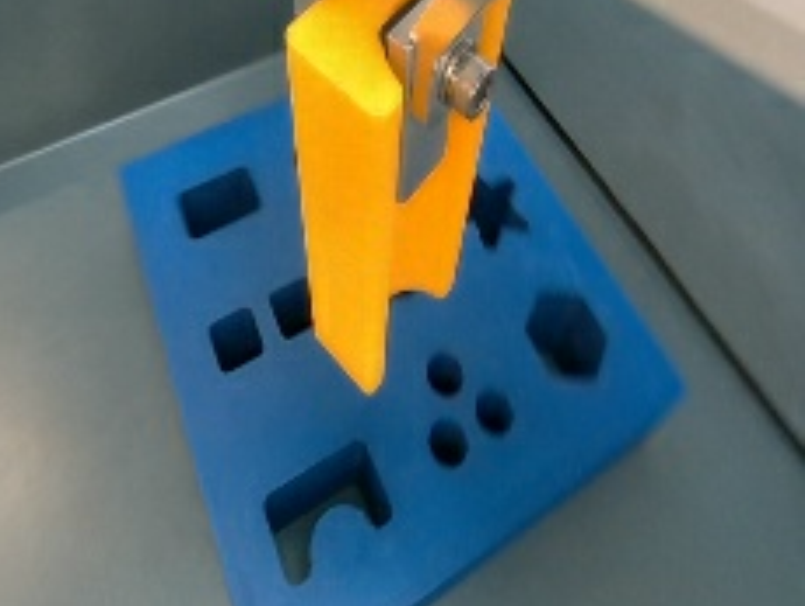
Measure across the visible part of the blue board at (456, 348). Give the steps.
Actual size ≈ 23.2 cm
Edges: (185, 427), (625, 299)
Apparent size = √((625 − 185)² + (427 − 299)²) = 458 px
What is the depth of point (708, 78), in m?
0.338
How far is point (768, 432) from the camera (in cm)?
31.6
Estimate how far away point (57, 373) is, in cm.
31.3
